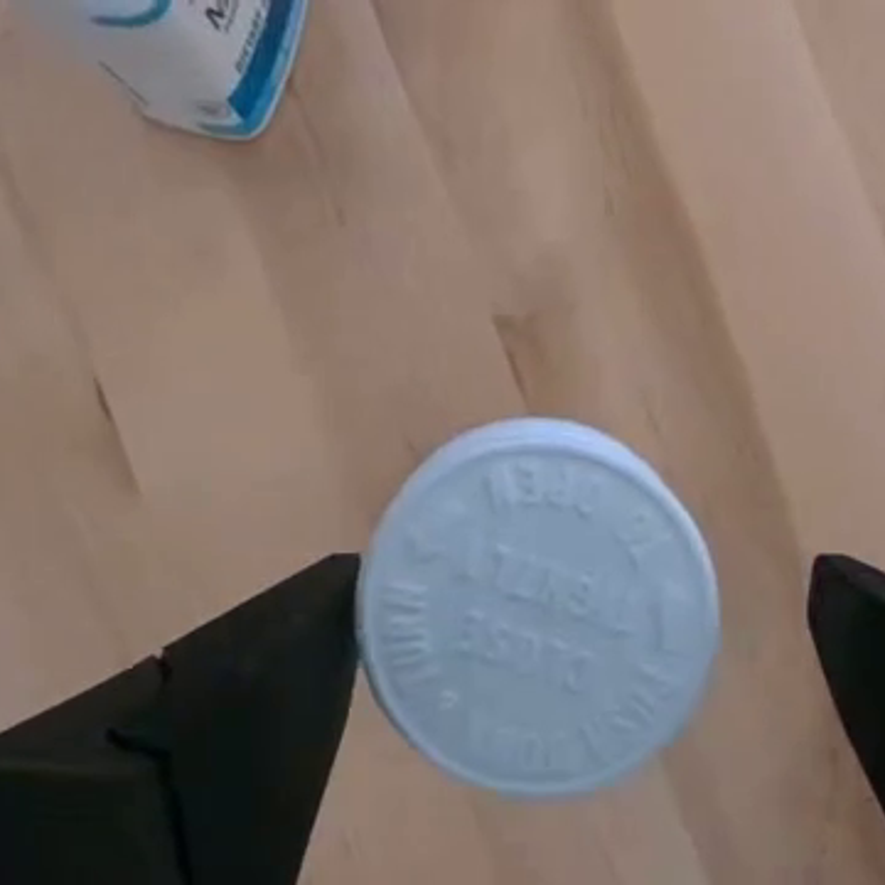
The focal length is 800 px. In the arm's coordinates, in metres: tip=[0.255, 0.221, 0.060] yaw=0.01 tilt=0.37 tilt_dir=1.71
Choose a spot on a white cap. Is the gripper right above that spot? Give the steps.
White cap: pixel (539, 581)
Where the gripper would land: (595, 586)
Error right in the image ≈ -0.007 m
Error up in the image ≈ 0.003 m
Image right, in the arm's axes = (cos(yaw), sin(yaw)) = (cos(0.01), sin(0.01)) = (1.000, 0.010)
Image up, in the arm's axes = (-sin(yaw), cos(yaw)) = (-0.010, 1.000)
Move = error right × image right + error up × image up = -0.007 × (1.000, 0.010) + 0.003 × (-0.010, 1.000) = (-0.007, 0.003) m
New position = tip + move = (0.255, 0.221) + (-0.007, 0.003) = (0.248, 0.224) m
Length of the move = √((-0.007)² + 0.003²) = 0.008 m
Lined up (within 0.02 m)? 0.008 < 0.02, so yes
